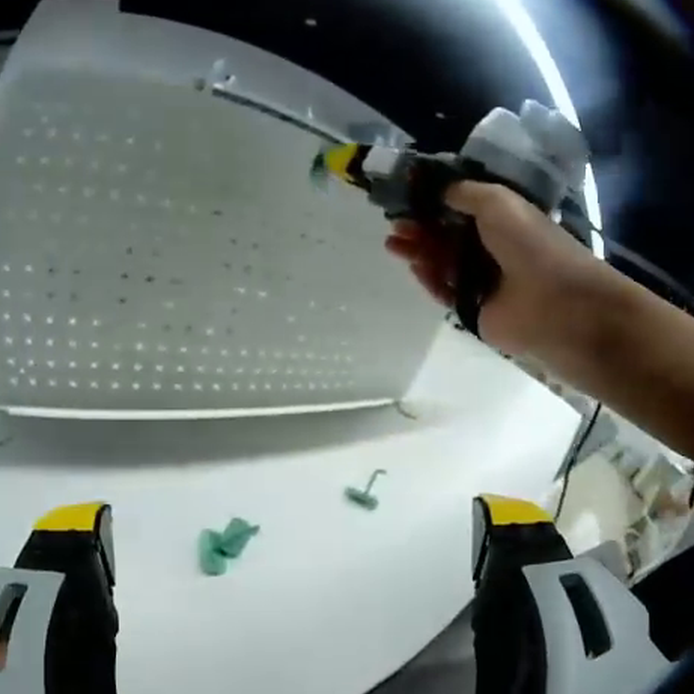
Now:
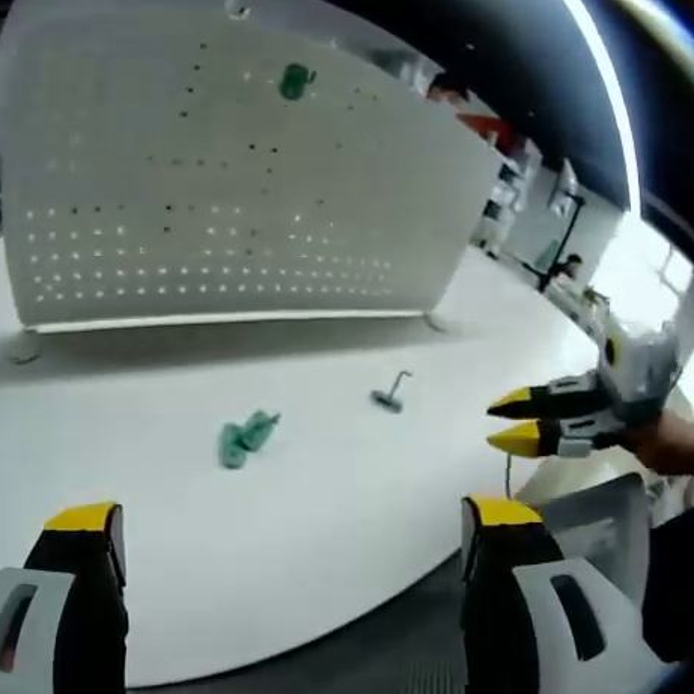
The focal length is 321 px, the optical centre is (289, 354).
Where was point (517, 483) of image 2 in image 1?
hidden
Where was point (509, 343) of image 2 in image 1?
[480, 422]
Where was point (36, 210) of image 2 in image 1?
[13, 289]
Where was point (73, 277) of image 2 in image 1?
[46, 364]
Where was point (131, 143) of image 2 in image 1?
[113, 230]
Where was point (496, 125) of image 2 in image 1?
hidden
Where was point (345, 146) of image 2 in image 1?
[326, 244]
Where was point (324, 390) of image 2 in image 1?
[300, 492]
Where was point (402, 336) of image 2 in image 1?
[375, 427]
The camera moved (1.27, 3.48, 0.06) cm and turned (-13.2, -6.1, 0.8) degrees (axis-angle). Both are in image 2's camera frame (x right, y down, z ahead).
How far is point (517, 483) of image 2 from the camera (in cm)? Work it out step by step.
Match in image 1: hidden, so can't triangulate
Estimated depth ≈ 32.0 cm
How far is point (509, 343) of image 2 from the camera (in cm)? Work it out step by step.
Match in image 1: (480, 422)
Lens distortion: too large to triangulate
Estimated depth ≈ 66.2 cm
